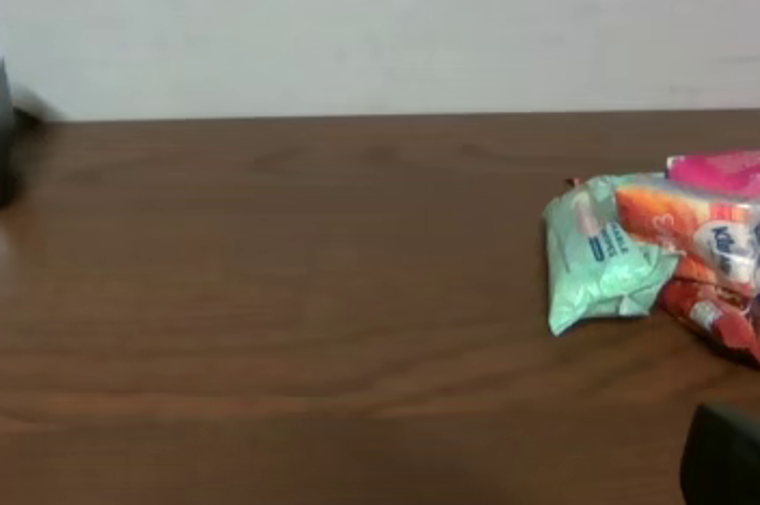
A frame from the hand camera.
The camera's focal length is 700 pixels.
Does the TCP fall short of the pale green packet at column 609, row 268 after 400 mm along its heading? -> no
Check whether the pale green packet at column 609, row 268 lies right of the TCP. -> yes
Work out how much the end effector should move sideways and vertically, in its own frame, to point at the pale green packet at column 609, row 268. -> right: 153 mm; down: 105 mm
